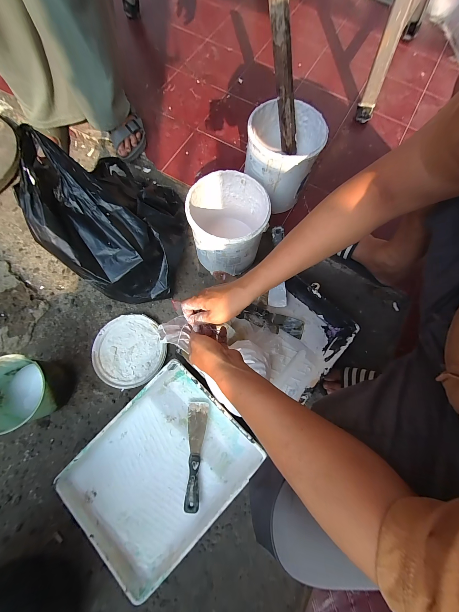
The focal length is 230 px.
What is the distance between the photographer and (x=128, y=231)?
517 millimetres

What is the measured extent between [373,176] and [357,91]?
2.830 feet

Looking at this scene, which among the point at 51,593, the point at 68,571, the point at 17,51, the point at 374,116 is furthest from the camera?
the point at 374,116

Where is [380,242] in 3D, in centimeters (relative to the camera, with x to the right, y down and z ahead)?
(35.5, -14.9, 53.1)

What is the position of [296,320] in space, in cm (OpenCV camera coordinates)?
(18.0, 3.9, 60.5)

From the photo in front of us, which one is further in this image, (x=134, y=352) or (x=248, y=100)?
(x=248, y=100)

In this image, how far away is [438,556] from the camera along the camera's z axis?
0.472ft

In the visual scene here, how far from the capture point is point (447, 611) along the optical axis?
13.3 centimetres

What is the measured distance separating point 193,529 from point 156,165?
94.6cm

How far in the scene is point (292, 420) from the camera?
0.799 ft

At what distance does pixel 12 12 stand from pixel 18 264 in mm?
557

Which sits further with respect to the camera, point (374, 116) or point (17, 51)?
point (374, 116)

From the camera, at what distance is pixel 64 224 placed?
47.9cm

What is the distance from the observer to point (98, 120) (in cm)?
64.6

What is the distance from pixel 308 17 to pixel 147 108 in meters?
0.842

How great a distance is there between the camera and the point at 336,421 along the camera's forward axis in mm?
285

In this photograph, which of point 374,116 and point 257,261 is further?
point 374,116

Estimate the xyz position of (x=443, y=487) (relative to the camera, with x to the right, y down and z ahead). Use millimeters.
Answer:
(217, 184, 228)

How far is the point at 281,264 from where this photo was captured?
347 millimetres

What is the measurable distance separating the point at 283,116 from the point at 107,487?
0.940m

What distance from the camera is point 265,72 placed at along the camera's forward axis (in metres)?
0.847

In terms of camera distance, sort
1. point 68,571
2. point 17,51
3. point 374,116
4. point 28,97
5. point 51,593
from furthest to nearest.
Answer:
point 374,116
point 28,97
point 17,51
point 68,571
point 51,593

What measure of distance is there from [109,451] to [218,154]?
879mm
